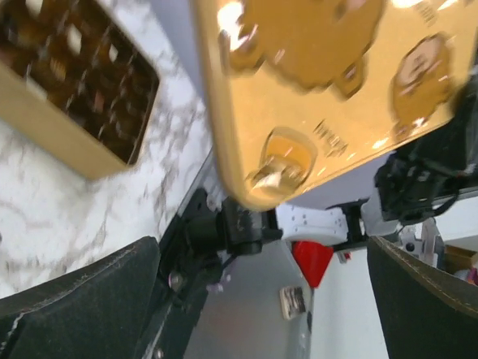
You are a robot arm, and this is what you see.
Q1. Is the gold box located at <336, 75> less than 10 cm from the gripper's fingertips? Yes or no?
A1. yes

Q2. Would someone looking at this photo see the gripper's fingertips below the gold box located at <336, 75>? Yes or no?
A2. yes

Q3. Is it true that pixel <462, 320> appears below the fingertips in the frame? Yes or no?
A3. yes

